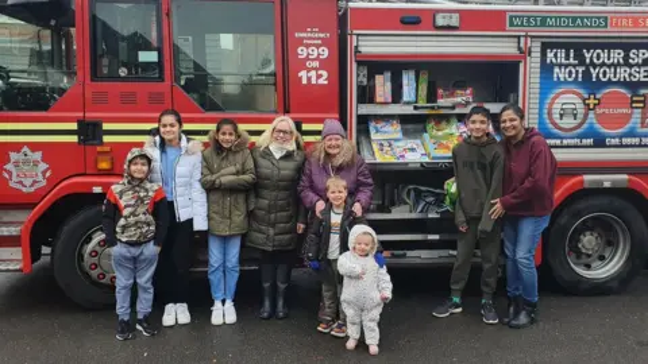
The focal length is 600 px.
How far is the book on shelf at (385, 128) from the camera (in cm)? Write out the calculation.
Opposite edges: (368, 128), (401, 128)
Actual span ≈ 28.5 cm
Apparent span = 401 − 368 = 33 px
Depth = focal length × actual span ÷ apparent span = 600 × 28.5 ÷ 33 = 518.2 cm
